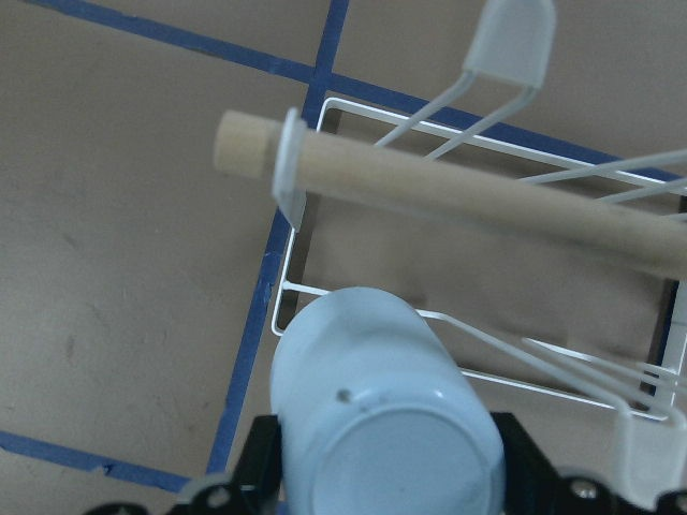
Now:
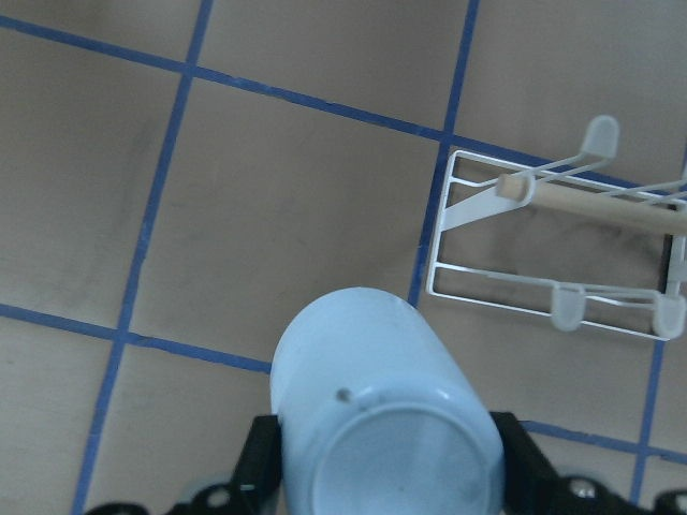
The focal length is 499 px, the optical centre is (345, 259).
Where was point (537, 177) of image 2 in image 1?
[468, 149]
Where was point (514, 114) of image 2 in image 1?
[434, 44]
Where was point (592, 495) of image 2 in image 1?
on the gripper
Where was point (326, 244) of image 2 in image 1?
[115, 244]
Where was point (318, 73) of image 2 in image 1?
out of view
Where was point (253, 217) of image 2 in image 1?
out of view
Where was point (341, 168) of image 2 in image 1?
[144, 124]
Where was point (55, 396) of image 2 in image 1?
out of view
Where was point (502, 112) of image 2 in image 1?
[414, 40]
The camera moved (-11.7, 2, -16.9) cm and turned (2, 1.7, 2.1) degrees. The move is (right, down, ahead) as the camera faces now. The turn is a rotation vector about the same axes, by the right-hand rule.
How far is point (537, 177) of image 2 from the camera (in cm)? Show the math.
Same point in image 1: (468, 149)
Lens distortion: small
Corrected for the turn = (468, 149) rotated by (-2, -1.7, -2.1) degrees = (448, 164)
Disparity in x = 448 - 537 = -89 px
Pixels from centre = 448 - 345 = 103 px
Depth = (focal length * move right - pixels from centre * move ahead) / disparity = (499 * (-11.7) - 103 * (-16.9)) / (-89) = (-5838.3 - (-1740.7)) / (-89) = -4097.6 / (-89) = 46.0 cm
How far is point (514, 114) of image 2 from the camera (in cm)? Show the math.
Same point in image 1: (434, 44)
Lens distortion: small
Corrected for the turn = (434, 44) rotated by (-2, -1.7, -2.1) degrees = (410, 63)
Disparity in x = 410 - 514 = -104 px
Pixels from centre = 410 - 345 = 65 px
Depth = (focal length * move right - pixels from centre * move ahead) / disparity = (499 * (-11.7) - 65 * (-16.9)) / (-104) = (-5838.3 - (-1098.5)) / (-104) = -4739.8 / (-104) = 45.6 cm
